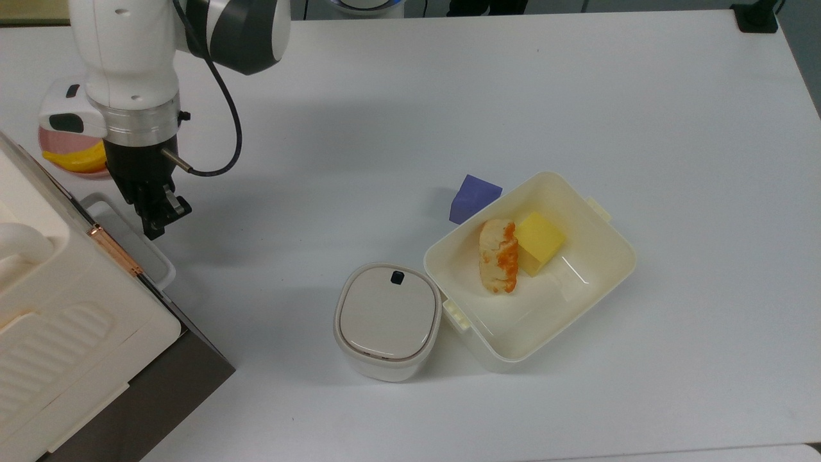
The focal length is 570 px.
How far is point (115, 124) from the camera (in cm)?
55.9
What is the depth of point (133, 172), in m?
0.613
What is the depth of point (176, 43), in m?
0.546
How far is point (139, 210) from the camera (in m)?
0.700
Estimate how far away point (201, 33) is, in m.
0.567
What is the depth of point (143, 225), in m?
0.720
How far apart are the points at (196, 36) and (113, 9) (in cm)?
10.1
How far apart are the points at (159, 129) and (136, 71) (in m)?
0.073
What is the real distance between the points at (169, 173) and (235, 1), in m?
0.206
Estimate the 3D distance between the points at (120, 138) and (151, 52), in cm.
10.6
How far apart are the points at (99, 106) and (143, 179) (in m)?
0.098
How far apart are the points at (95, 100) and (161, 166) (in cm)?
9.9
